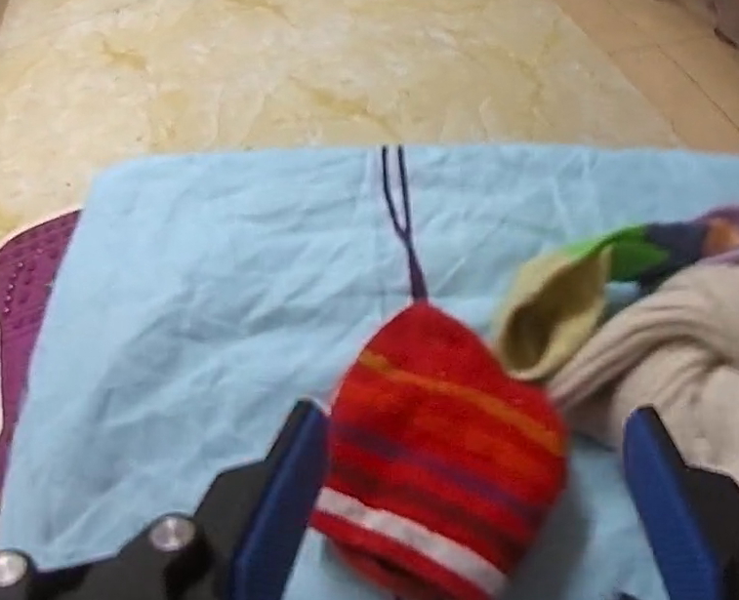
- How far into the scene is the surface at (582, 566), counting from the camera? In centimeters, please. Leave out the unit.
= 16.3
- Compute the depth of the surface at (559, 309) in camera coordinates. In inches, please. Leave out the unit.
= 7.1
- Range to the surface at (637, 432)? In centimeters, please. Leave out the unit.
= 10.4
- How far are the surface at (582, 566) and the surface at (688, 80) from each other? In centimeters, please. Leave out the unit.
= 164.0
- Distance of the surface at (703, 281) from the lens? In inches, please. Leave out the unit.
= 6.3
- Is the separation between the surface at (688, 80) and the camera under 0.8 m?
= No.
